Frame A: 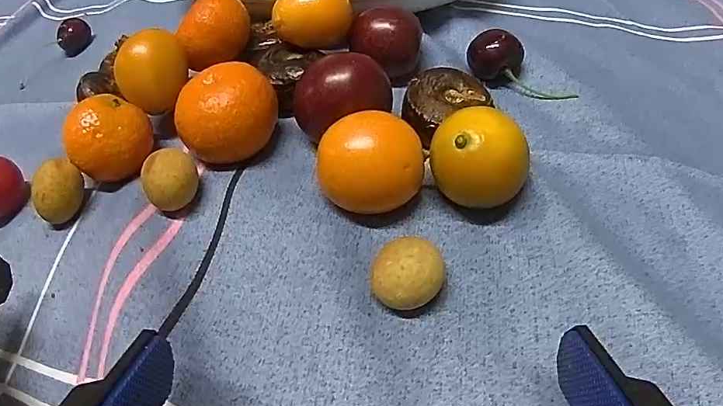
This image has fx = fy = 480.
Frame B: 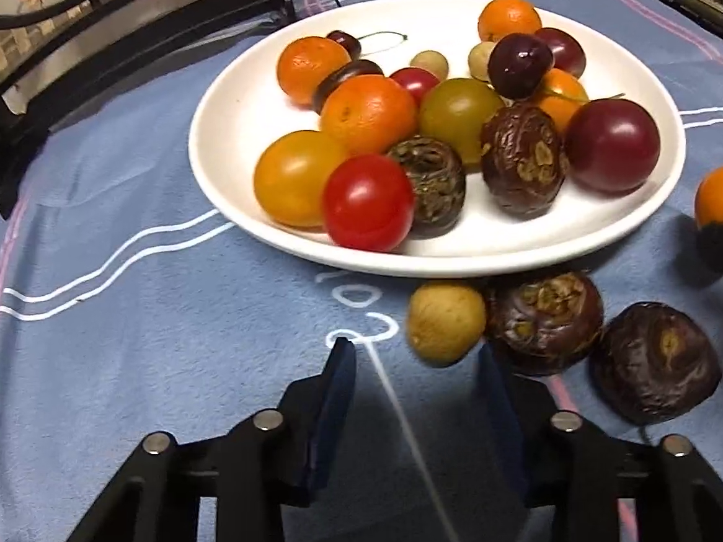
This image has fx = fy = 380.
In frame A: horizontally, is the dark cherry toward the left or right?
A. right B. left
A.
